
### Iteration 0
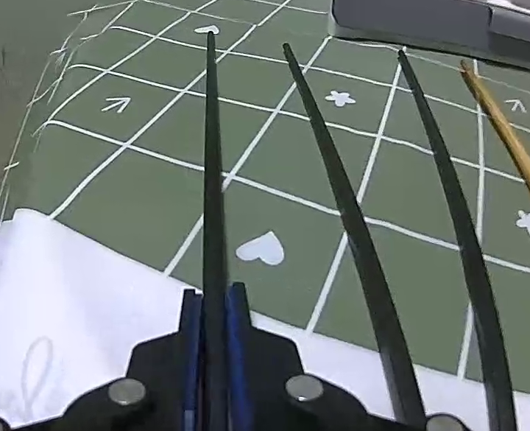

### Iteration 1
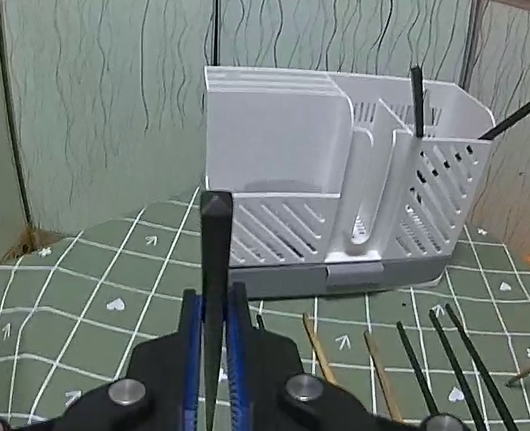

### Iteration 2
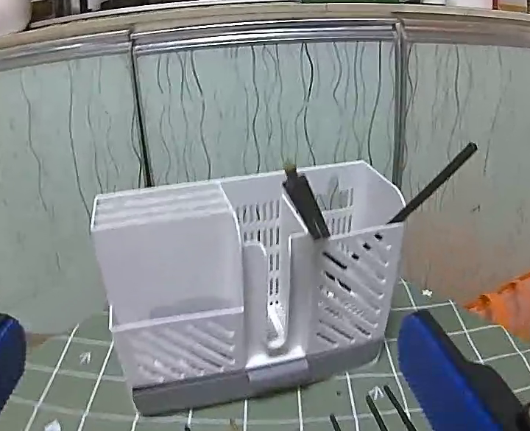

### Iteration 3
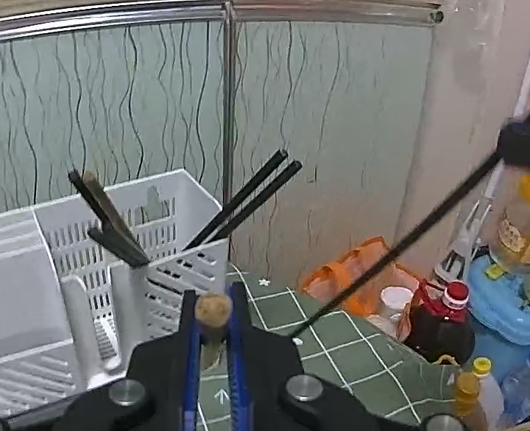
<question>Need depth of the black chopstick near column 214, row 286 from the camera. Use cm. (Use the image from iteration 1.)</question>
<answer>11.2 cm</answer>
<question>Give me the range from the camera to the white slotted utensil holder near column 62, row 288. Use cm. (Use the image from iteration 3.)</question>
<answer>29.0 cm</answer>
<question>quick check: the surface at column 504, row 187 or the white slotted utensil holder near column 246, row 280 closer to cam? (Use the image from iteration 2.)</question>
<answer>the white slotted utensil holder near column 246, row 280</answer>
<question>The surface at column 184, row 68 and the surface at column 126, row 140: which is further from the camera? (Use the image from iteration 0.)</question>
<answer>the surface at column 184, row 68</answer>
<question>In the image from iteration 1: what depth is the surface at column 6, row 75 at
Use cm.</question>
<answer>80.2 cm</answer>
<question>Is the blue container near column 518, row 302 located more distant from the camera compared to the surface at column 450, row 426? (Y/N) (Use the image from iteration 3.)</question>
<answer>Y</answer>
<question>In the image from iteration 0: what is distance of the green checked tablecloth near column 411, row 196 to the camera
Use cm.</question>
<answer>16.9 cm</answer>
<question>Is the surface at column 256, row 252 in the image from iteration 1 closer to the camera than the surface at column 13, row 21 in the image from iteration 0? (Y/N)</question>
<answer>Y</answer>
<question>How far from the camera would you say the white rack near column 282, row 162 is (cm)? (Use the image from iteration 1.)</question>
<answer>34.6 cm</answer>
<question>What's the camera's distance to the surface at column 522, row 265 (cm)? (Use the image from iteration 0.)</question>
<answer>14.7 cm</answer>
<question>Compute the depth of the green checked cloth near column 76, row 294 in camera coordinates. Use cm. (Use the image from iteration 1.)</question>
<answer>37.1 cm</answer>
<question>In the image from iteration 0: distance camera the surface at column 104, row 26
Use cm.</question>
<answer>27.7 cm</answer>
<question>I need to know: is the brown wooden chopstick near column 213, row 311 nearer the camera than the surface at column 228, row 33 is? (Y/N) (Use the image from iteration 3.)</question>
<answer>Y</answer>
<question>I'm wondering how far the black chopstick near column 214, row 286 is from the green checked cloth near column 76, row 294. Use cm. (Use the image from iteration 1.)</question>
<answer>30.5 cm</answer>
